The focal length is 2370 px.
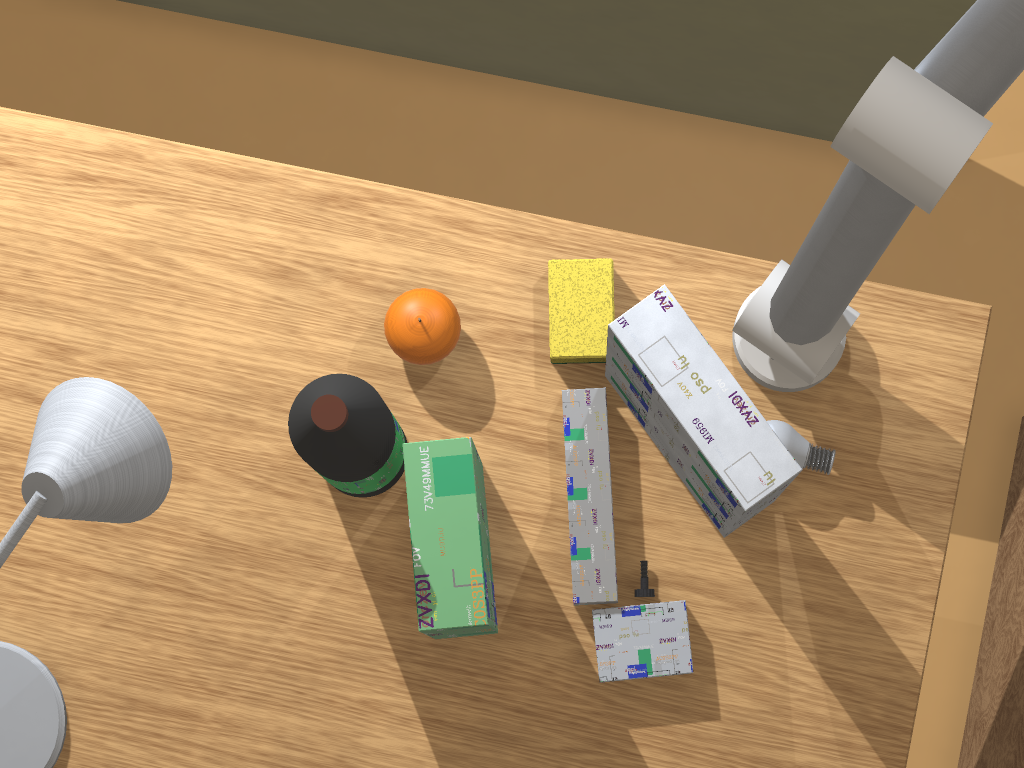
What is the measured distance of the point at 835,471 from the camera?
7.463ft

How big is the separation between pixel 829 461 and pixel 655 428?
181mm

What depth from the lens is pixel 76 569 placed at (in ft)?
7.50

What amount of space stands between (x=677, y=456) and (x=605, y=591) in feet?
0.51

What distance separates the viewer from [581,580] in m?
2.23

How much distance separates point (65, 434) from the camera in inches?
74.97

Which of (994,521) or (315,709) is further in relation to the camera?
(994,521)

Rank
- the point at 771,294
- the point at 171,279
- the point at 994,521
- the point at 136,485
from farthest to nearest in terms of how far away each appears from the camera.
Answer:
the point at 994,521, the point at 171,279, the point at 771,294, the point at 136,485

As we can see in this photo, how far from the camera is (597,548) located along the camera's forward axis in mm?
2235

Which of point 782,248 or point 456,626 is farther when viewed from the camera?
point 782,248

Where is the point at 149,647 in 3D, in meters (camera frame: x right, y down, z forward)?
(-0.348, 0.253, 2.272)

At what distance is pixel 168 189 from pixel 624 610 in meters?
0.61

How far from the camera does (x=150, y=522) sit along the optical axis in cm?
228.8

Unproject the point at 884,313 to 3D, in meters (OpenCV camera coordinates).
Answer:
(0.361, -0.068, 2.294)

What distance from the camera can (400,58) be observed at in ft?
10.06

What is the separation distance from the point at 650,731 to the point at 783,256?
93.8cm

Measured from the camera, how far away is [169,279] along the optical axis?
7.614 feet
